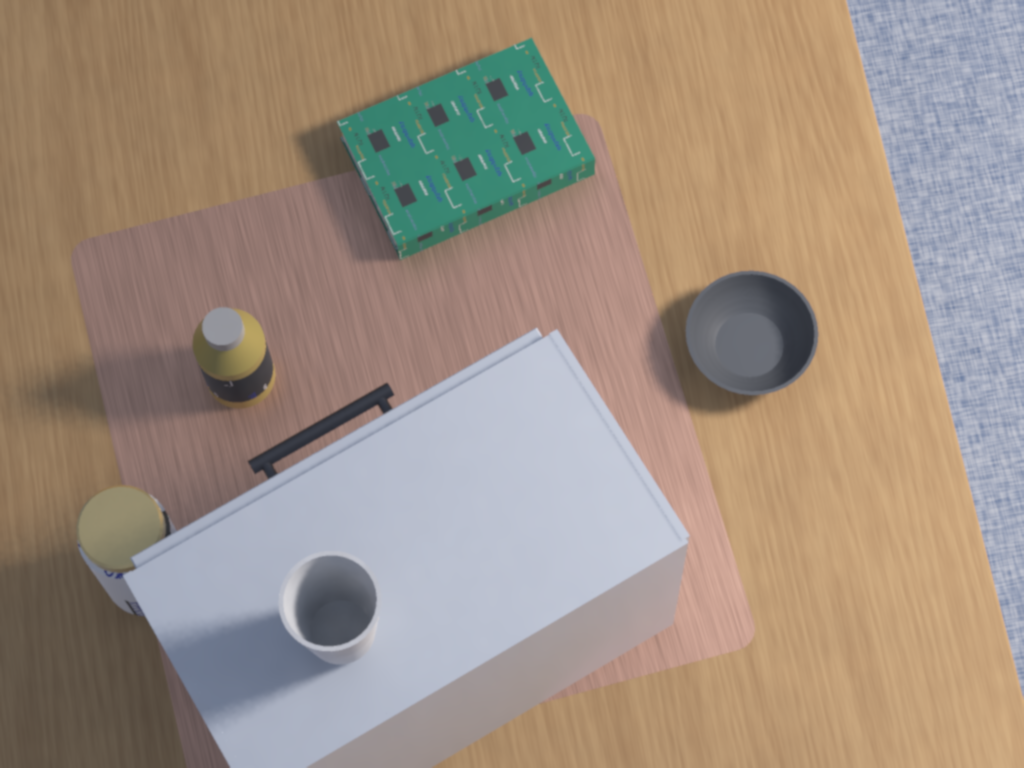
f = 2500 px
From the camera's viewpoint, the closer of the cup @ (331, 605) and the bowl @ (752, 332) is the cup.
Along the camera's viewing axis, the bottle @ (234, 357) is 1.9 m out.
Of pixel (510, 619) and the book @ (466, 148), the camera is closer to pixel (510, 619).
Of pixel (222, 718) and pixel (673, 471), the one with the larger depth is pixel (673, 471).
